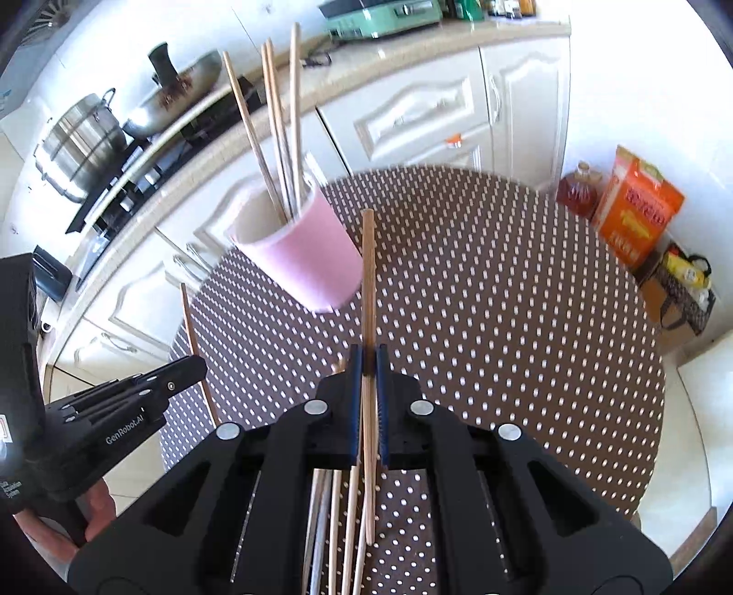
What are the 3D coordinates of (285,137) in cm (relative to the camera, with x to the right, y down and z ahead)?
(-6.9, -11.9, 20.5)

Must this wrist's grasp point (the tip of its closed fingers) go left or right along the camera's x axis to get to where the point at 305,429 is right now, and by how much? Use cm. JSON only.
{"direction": "left", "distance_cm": 1.8}

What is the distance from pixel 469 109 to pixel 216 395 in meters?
0.741

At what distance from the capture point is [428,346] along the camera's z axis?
222 millimetres

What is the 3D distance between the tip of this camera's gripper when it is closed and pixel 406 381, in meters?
0.041

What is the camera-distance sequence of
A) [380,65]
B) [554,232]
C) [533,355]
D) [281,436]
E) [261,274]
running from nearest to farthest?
[281,436], [533,355], [554,232], [261,274], [380,65]

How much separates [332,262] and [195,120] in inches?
25.94

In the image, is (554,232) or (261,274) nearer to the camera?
(554,232)

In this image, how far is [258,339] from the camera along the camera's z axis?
0.280m

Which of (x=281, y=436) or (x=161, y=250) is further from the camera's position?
(x=161, y=250)

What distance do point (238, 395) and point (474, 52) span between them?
2.450 feet

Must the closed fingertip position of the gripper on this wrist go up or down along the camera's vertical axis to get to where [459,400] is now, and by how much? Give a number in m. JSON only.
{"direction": "down", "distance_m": 0.052}

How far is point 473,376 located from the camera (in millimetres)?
197

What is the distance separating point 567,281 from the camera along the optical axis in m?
0.204

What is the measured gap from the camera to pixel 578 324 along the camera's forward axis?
0.600 ft

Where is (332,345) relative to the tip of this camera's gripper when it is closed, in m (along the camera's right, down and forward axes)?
(-0.033, 0.021, 0.121)

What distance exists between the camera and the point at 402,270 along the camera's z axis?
0.266 meters

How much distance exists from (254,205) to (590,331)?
0.307 m

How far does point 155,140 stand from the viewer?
1.500 feet

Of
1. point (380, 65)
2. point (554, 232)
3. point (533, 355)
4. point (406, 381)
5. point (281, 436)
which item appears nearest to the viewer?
point (281, 436)

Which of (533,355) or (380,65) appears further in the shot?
(380,65)

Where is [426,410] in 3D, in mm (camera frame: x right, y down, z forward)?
(17, 37, 75)

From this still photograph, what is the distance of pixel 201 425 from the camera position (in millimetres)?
248

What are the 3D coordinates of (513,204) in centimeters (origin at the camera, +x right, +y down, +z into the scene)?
(15.2, -8.2, 26.0)

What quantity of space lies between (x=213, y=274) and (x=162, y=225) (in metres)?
0.237

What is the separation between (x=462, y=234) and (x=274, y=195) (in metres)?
0.180

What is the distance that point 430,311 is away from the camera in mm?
238
